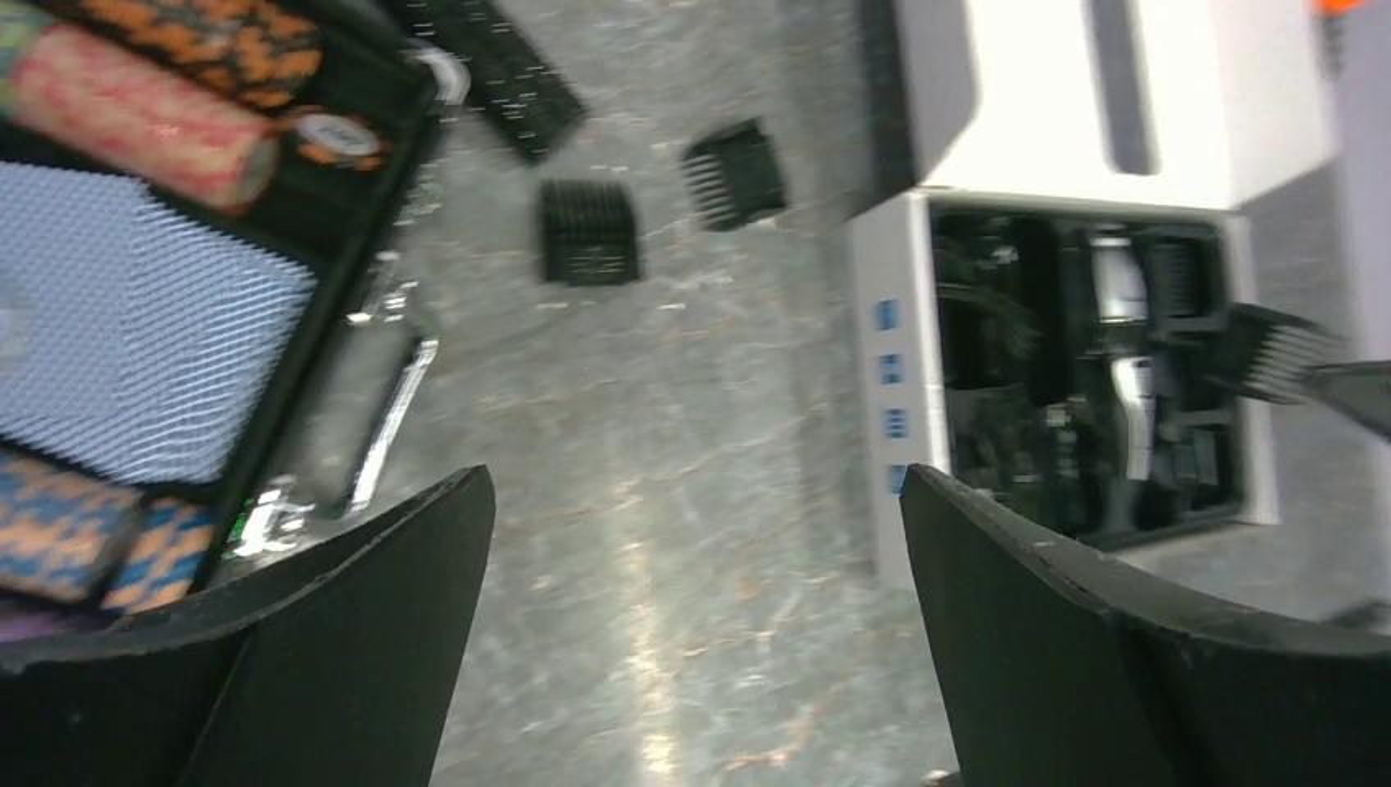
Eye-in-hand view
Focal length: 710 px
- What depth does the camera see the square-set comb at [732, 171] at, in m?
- Around 0.372 m.
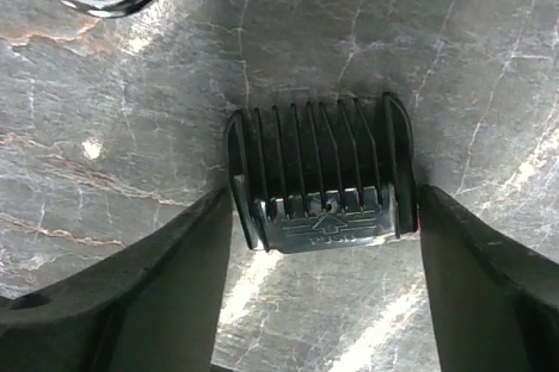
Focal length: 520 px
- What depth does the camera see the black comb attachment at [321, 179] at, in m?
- Around 0.133 m.
